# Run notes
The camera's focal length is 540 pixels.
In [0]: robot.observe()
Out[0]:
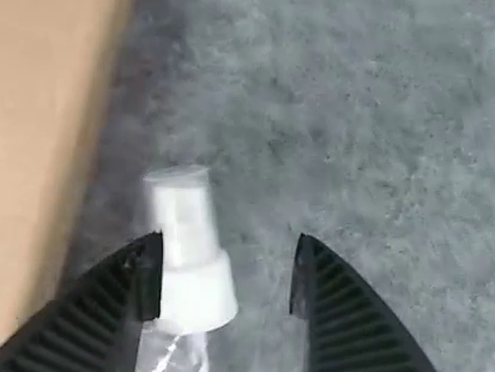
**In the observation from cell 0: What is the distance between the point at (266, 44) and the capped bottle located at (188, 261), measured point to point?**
That's roughly 6.6 centimeters.

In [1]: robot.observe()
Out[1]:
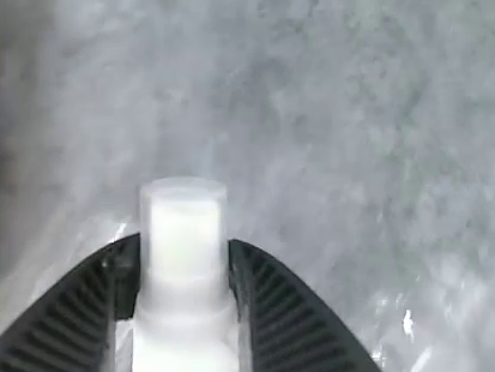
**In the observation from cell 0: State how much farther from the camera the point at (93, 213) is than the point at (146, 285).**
3.7 centimeters farther.

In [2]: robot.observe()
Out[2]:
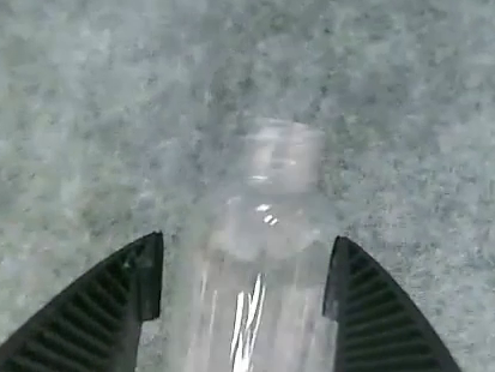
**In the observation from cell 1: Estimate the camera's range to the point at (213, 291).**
Maybe 12.4 centimeters.

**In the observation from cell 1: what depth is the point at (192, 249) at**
Around 12.2 centimeters.

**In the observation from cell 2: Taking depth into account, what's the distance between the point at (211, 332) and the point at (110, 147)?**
Somewhere around 6.6 centimeters.

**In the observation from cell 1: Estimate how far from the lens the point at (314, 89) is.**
15.7 centimeters.

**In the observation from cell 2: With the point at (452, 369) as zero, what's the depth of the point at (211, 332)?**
by 8.0 centimeters

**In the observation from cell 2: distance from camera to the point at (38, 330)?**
The camera is 9.7 centimeters from the point at (38, 330).

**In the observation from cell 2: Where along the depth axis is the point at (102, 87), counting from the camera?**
The camera is 14.8 centimeters from the point at (102, 87).

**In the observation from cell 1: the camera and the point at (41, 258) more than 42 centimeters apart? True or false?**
False

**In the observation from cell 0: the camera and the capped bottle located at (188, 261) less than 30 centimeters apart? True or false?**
True

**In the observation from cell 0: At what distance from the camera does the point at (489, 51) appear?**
16.2 centimeters, roughly.

